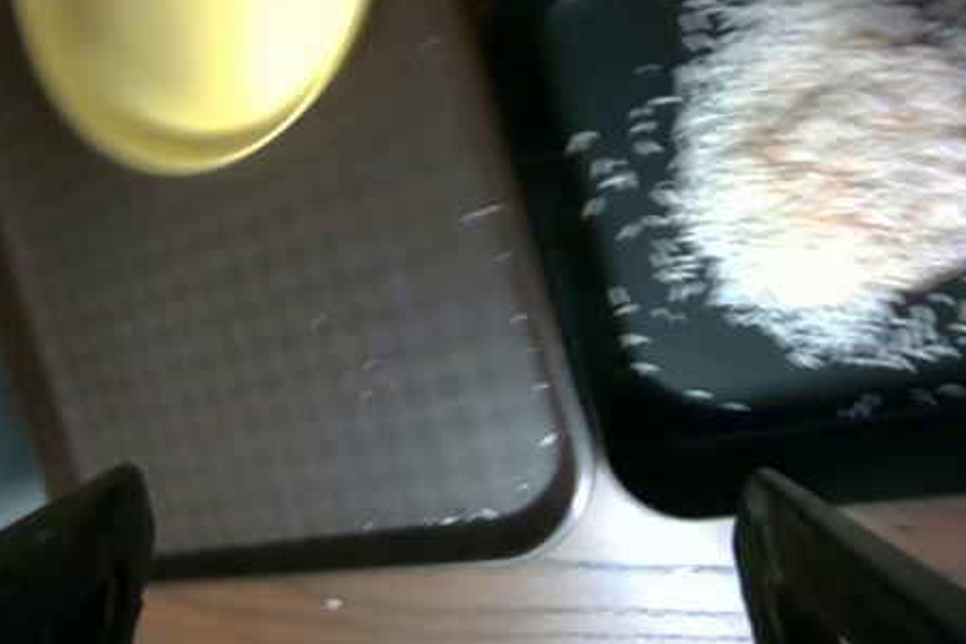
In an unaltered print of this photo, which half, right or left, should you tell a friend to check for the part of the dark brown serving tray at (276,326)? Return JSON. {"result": "left"}
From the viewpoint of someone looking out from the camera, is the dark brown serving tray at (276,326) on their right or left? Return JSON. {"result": "left"}
